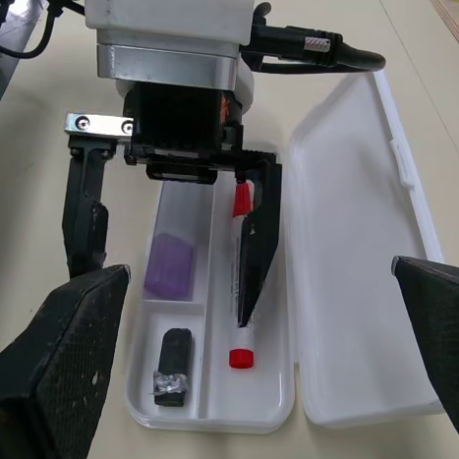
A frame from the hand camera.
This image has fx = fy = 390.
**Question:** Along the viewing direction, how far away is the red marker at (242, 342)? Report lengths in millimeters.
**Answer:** 214 mm

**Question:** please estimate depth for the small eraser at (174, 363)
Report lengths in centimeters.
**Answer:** 20.6 cm

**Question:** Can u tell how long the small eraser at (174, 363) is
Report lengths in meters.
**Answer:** 0.041 m

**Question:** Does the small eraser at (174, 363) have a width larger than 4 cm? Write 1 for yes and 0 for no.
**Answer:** 0

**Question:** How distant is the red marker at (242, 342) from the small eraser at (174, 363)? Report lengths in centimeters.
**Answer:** 3.8 cm

